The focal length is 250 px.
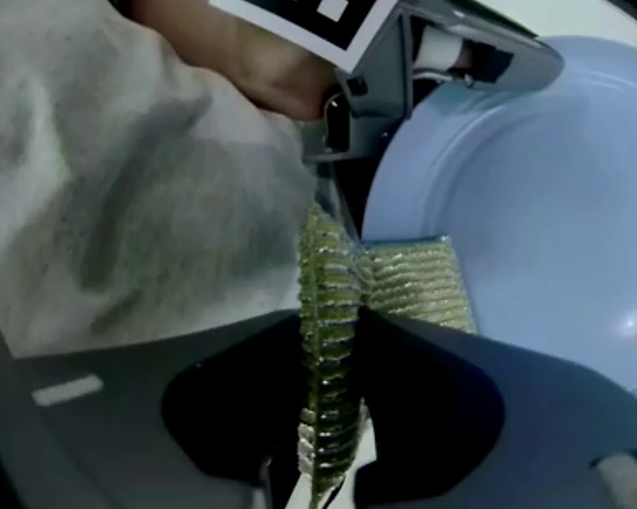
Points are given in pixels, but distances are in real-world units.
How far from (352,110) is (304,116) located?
2.02 inches

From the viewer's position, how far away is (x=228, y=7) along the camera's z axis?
5.9 cm

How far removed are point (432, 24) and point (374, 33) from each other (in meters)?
0.03

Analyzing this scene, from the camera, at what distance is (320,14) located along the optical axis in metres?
0.06

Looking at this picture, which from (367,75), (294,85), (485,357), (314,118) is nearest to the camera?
(485,357)

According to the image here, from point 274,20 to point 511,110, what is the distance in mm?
154

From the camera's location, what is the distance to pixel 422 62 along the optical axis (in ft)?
0.28

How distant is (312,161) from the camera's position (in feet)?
0.56

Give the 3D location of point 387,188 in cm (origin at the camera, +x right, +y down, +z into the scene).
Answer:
(4.6, -4.3, 15.8)

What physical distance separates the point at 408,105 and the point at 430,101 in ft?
0.17

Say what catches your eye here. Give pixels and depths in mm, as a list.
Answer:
- scrubber [327,335]: 94 mm

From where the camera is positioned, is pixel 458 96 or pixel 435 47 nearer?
pixel 435 47

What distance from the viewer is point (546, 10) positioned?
162 mm

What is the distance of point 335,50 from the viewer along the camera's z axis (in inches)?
2.74

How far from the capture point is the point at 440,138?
137 millimetres

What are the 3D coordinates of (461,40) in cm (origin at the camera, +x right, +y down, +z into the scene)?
(6.2, -8.9, 7.1)

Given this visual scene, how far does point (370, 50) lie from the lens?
6.8 cm

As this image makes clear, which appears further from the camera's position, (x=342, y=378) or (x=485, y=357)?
(x=342, y=378)
